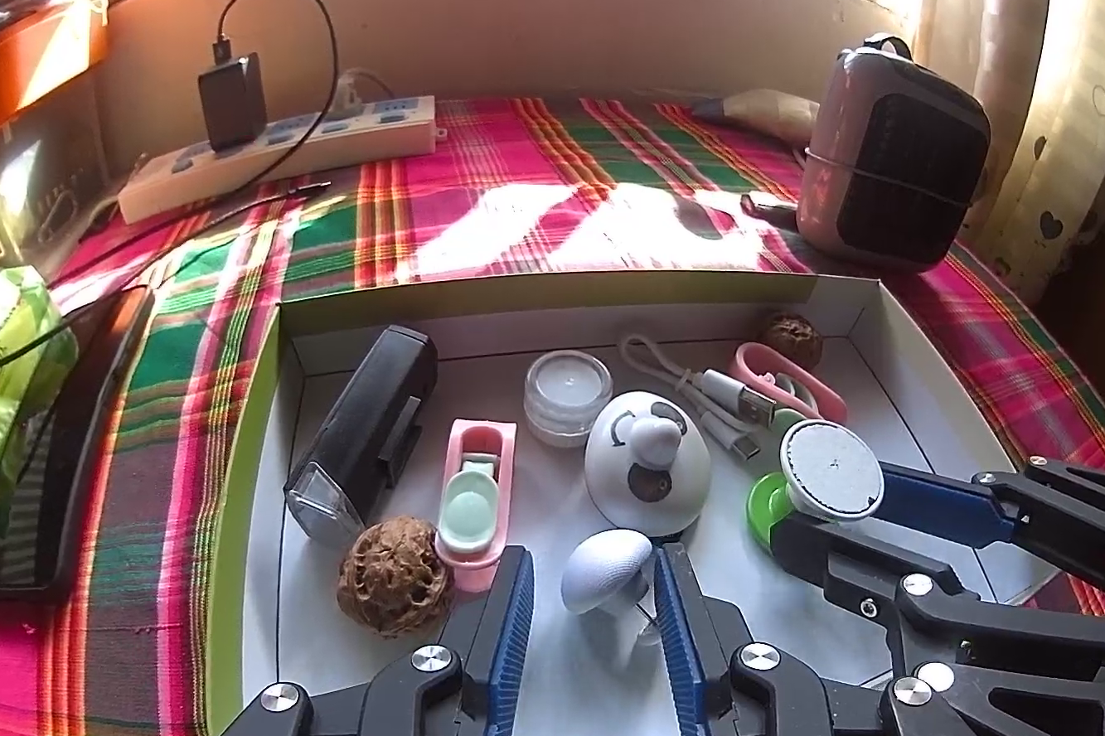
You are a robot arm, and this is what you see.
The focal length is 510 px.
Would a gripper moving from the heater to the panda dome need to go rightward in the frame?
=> No.
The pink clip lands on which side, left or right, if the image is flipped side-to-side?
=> Left.
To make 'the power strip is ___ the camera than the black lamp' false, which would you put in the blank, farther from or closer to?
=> Closer to.
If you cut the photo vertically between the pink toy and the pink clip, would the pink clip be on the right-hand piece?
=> Yes.
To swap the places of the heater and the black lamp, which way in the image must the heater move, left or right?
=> Left.
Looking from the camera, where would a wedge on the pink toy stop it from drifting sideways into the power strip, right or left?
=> Left.
